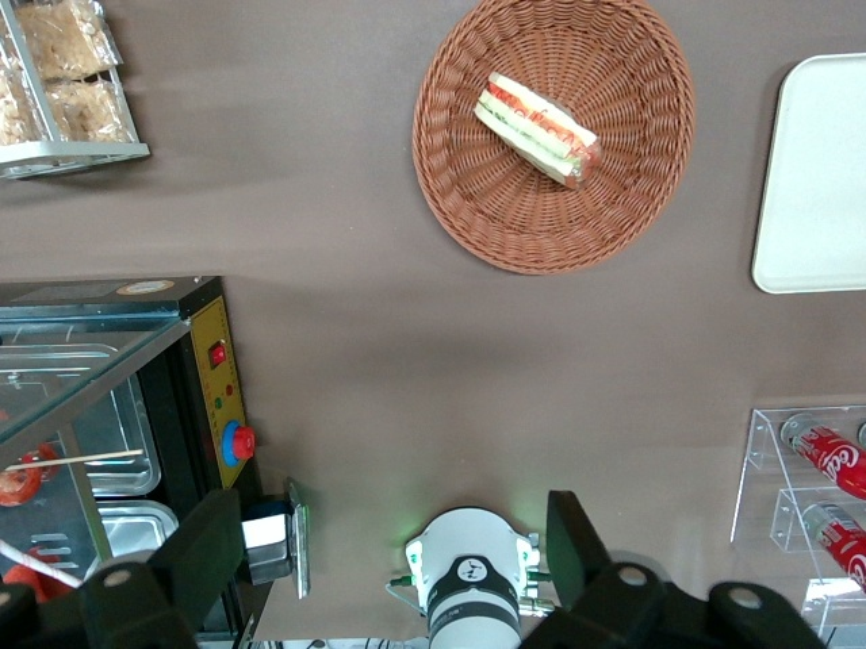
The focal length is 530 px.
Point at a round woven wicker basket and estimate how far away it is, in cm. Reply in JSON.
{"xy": [467, 203], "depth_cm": 61.0}
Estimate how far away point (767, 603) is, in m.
0.093
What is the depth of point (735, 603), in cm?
9.4
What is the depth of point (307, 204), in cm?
63.1
